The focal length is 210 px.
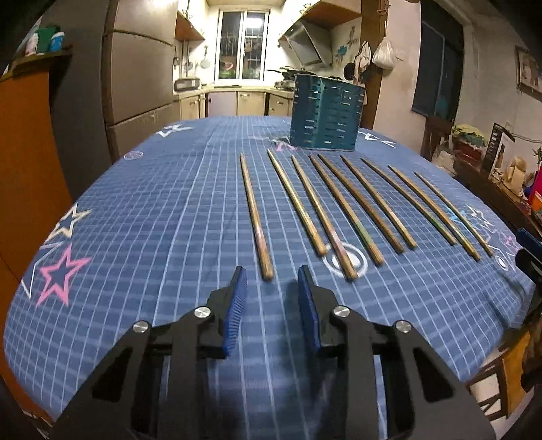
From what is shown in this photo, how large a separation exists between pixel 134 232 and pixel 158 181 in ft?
0.334

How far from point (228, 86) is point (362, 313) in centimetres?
318.3

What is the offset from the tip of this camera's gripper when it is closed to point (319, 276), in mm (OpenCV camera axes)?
(32, 1, 5)

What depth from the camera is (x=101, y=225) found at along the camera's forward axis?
6.22 inches

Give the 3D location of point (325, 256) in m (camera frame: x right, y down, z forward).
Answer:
(0.039, 0.024, 0.152)

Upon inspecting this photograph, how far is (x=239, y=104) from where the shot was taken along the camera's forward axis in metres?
2.503

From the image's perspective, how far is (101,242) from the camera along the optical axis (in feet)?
0.461

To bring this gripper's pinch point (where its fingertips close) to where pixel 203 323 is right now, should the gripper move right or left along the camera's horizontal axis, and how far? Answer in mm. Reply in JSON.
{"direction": "left", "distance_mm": 26}

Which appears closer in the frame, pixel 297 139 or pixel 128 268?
pixel 128 268

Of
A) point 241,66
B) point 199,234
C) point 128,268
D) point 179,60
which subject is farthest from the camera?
point 241,66

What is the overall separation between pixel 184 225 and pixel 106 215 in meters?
0.103

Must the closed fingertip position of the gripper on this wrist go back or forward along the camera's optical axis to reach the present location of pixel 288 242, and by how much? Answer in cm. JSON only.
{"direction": "forward", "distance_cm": 3.0}

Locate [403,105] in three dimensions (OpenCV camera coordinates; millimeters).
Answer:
(993, -905, 1154)

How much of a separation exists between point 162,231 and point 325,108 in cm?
32.1

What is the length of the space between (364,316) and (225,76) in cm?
362.0

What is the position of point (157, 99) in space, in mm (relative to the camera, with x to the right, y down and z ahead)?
(-525, -568, 716)

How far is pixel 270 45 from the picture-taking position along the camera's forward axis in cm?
237.5

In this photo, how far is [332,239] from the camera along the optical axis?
0.162 metres

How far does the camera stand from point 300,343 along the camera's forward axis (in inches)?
3.85

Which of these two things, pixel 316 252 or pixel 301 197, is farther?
pixel 301 197

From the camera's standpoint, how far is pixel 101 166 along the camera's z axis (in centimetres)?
54.9

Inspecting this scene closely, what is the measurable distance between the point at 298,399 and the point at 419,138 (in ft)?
6.469

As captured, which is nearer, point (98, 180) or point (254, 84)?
point (98, 180)

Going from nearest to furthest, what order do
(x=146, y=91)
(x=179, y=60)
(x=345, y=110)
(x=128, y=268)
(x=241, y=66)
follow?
(x=128, y=268) → (x=345, y=110) → (x=146, y=91) → (x=179, y=60) → (x=241, y=66)

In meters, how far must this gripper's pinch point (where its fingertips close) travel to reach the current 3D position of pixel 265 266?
0.009

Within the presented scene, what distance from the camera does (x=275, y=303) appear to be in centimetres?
11.8

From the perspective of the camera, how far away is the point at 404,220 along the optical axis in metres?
0.199
